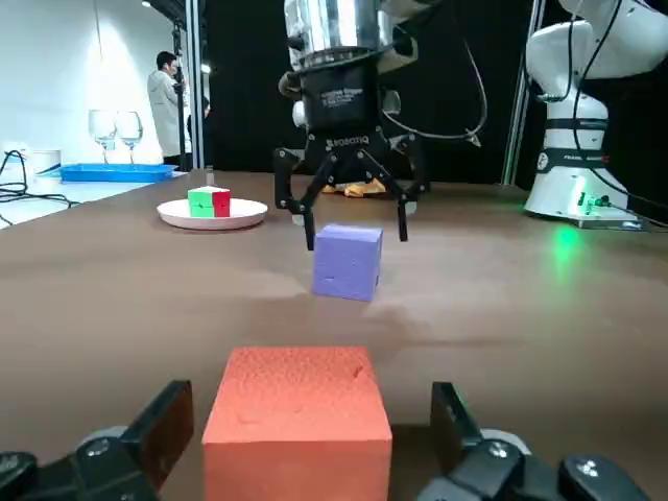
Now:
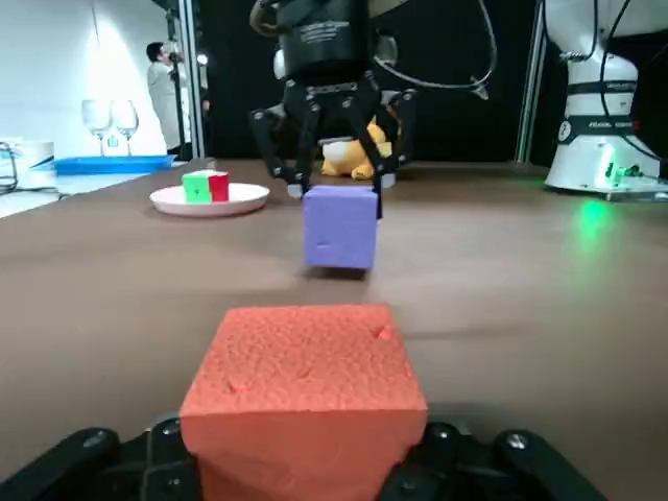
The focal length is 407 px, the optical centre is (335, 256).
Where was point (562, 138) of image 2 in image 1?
[540, 167]
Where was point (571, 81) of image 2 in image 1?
[549, 116]
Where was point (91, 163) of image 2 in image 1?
[95, 170]
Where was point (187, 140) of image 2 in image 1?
[187, 150]
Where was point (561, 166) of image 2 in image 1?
[538, 193]
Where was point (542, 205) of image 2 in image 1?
[522, 228]
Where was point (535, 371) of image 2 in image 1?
[486, 374]
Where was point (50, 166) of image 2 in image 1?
[56, 173]
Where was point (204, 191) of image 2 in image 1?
[207, 206]
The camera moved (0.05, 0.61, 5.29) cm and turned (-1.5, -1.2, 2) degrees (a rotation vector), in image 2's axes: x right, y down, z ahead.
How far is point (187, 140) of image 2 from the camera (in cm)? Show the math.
Match in image 1: (187, 150)
Lens distortion: small
Corrected for the turn = (187, 150) rotated by (1.5, 1.2, -2) degrees = (192, 144)
Disparity in x = 192 - 187 = 5 px, too small to triangulate
Depth by eye ~ 139.7 cm
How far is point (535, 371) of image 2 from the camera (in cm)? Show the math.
Match in image 1: (486, 374)
Lens distortion: small
Corrected for the turn = (486, 374) rotated by (1.5, 1.2, -2) degrees = (499, 358)
Disparity in x = 499 - 535 = -36 px
Pixels from centre = 499 - 335 = 164 px
Depth = (focal length * move right - pixels from centre * move ahead) / disparity = (407 * 0.05 - 164 * 5.29) / (-36) = (20.35 - 867.56) / (-36) = -847.21 / (-36) = 23.5 cm
